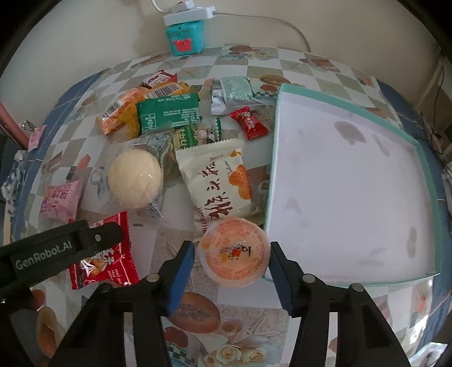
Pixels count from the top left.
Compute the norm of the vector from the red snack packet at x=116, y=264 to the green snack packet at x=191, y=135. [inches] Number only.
5.7
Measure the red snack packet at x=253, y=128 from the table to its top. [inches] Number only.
0.6
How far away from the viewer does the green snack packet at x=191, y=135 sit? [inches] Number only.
6.6
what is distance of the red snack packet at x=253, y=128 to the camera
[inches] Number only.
7.2
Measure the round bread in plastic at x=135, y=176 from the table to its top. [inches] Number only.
1.7
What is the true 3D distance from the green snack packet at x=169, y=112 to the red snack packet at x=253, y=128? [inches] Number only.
3.8
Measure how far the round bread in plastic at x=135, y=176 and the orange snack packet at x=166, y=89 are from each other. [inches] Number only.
5.1
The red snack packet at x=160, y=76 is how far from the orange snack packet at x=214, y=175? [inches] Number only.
8.6
